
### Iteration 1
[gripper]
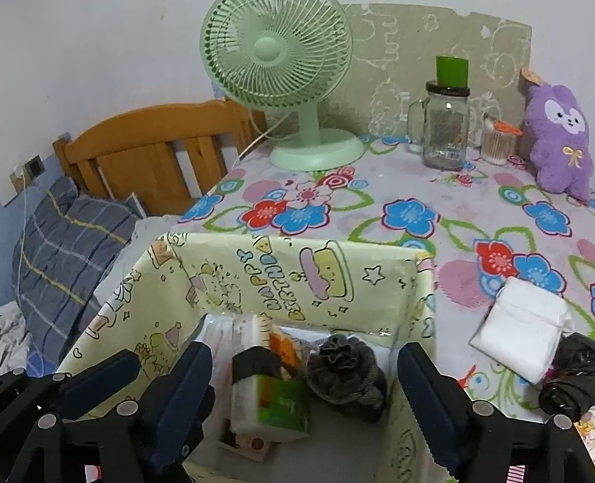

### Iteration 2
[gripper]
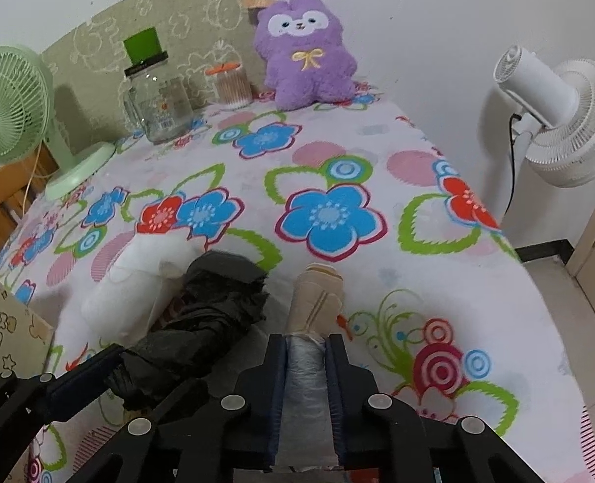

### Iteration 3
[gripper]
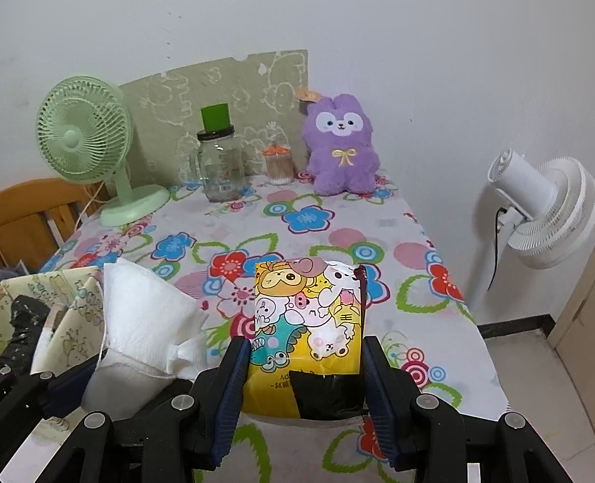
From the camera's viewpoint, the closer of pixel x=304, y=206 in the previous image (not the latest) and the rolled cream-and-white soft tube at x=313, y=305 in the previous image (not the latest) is the rolled cream-and-white soft tube at x=313, y=305 in the previous image (not the latest).
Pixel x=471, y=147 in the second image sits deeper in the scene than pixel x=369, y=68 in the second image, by 0.114 m.
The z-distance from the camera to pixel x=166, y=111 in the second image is 0.397 m.
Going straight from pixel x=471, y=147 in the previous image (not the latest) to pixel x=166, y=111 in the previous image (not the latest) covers 0.647 m.
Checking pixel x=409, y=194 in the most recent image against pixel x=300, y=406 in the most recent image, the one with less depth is pixel x=300, y=406 in the most recent image.
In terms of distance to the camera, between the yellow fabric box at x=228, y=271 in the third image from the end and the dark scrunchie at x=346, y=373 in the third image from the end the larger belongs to the yellow fabric box.
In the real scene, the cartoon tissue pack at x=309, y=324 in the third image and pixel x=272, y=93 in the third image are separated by 0.603 m, point to point.
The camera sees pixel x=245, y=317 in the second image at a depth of 0.152 m.
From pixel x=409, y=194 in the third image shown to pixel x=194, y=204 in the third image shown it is 0.505 m.
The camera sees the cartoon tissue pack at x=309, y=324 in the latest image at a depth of 0.114 m.
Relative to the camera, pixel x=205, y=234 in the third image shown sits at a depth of 0.473 m.
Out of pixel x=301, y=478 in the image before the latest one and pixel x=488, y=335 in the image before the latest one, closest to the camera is pixel x=301, y=478 in the image before the latest one.
